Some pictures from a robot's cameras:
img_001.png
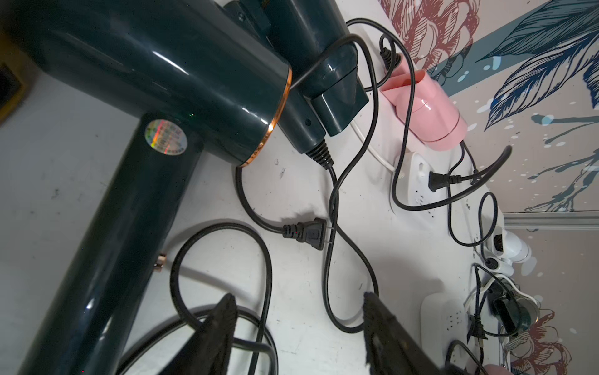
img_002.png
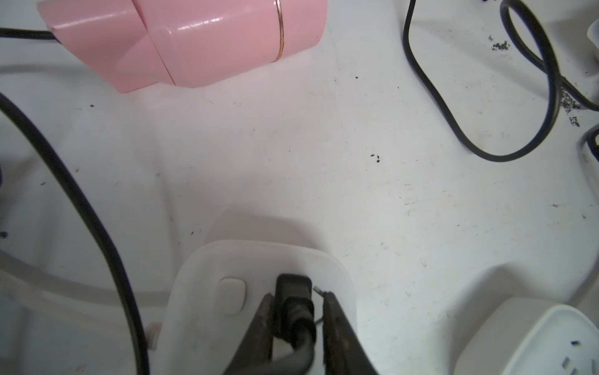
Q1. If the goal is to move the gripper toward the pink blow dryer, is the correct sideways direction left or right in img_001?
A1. right

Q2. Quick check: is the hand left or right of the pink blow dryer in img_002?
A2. right

